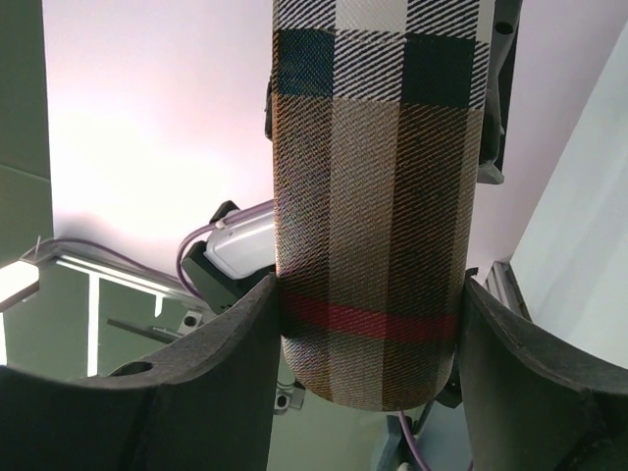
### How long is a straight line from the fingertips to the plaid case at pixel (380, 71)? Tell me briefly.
Estimated at 75mm.

